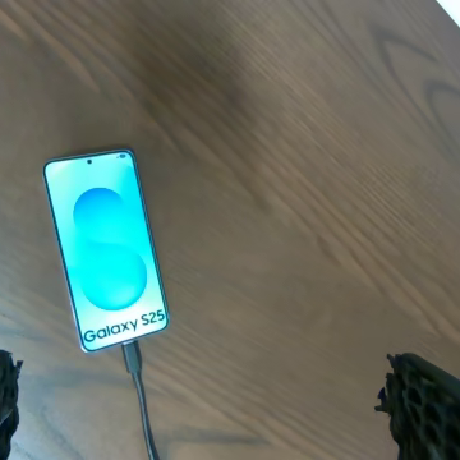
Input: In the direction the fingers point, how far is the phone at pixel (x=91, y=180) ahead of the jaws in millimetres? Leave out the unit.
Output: 224
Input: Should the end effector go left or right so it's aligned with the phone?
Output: left
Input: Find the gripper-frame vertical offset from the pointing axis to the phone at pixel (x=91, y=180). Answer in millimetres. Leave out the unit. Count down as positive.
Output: 31
